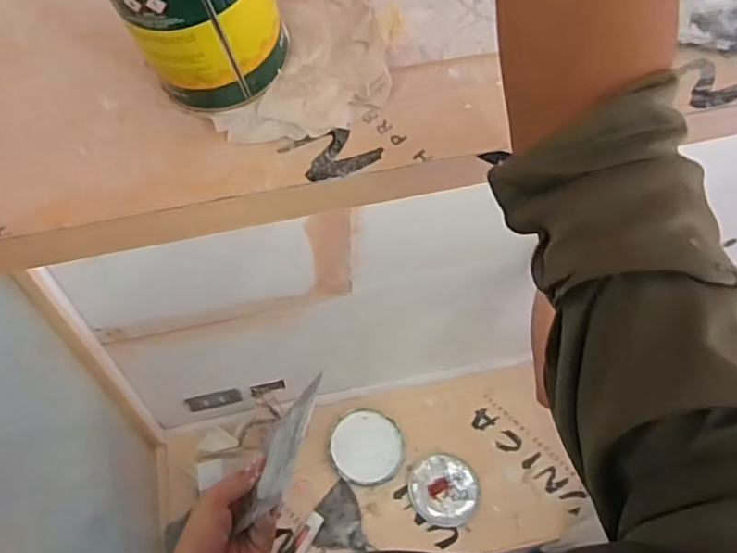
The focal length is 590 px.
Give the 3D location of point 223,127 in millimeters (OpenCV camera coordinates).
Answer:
(-108, -111, 426)

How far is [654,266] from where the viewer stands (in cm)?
25.4

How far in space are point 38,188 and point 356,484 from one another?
1104 mm

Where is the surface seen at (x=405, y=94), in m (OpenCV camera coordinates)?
(0.028, -0.141, 0.457)

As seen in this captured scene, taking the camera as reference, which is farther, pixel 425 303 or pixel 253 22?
pixel 425 303

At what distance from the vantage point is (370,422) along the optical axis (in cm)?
141.1

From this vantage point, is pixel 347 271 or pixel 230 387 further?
pixel 230 387

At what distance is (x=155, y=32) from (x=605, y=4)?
0.26 m

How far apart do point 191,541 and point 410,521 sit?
0.95 m

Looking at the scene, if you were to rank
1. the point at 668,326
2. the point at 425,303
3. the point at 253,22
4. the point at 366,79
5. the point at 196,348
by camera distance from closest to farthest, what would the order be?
the point at 668,326 < the point at 253,22 < the point at 366,79 < the point at 196,348 < the point at 425,303

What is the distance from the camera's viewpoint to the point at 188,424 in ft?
4.47

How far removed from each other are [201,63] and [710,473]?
355mm

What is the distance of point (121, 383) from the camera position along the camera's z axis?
1121 mm

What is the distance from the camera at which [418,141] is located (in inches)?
17.22

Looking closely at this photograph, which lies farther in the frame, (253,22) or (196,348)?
(196,348)

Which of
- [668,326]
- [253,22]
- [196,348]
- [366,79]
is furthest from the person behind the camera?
[196,348]

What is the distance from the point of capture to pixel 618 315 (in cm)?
26.1

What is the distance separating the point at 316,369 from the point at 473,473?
0.42m

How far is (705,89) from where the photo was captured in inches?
18.65

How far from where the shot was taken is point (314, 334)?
137.9 cm

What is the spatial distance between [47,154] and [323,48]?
0.22m

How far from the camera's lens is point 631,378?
0.26 metres

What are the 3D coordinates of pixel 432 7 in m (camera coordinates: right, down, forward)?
(0.053, -0.227, 0.495)
